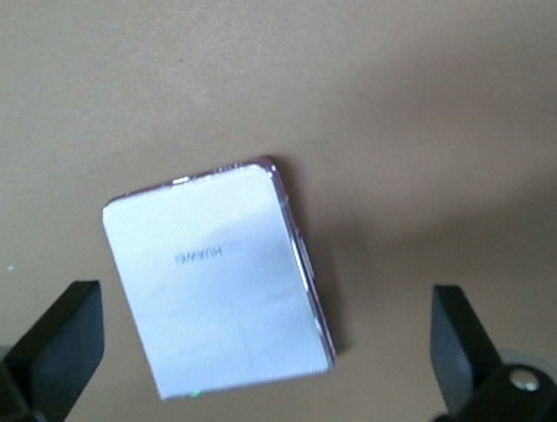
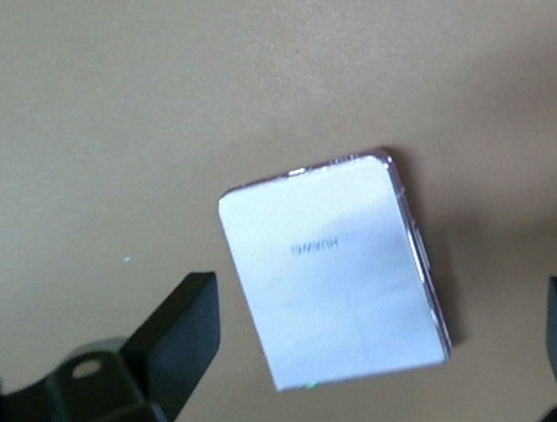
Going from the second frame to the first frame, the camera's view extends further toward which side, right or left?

Right

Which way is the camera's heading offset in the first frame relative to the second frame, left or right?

Right

